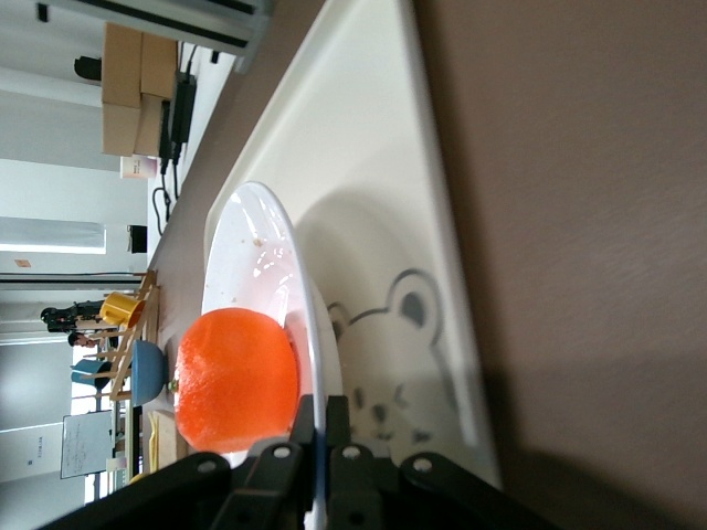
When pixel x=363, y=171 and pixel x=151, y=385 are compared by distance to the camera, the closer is pixel x=363, y=171.
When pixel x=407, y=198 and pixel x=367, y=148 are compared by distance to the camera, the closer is pixel x=407, y=198.
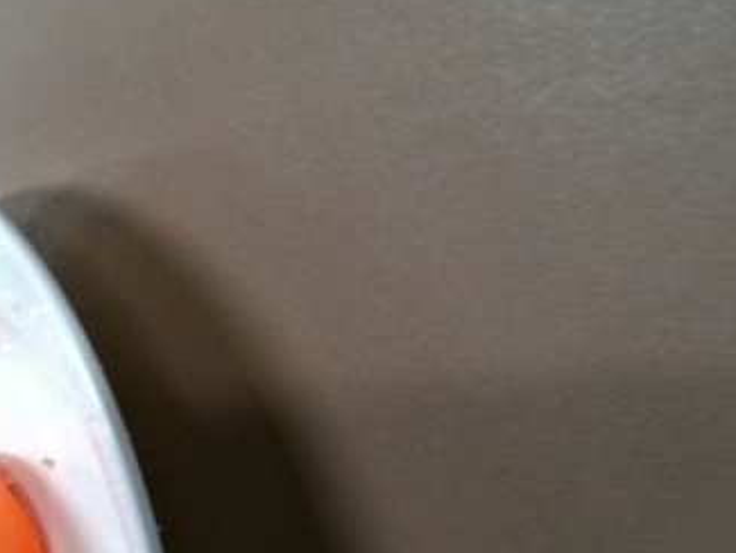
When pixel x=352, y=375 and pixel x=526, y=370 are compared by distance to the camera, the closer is pixel x=526, y=370.
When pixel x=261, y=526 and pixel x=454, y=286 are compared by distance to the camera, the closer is pixel x=454, y=286.
